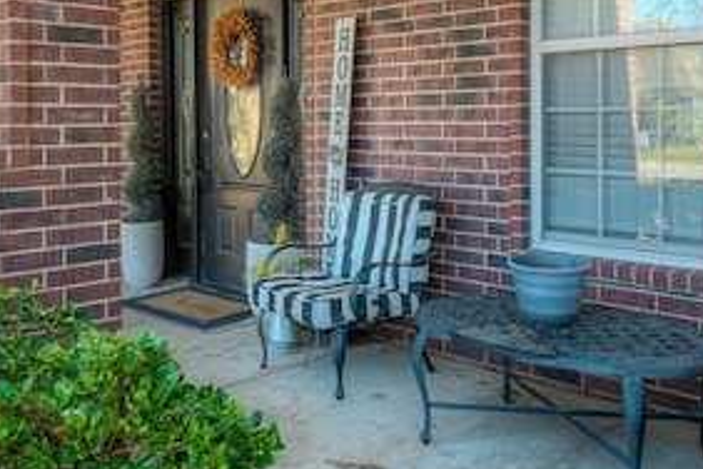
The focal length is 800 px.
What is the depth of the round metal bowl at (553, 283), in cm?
308.4
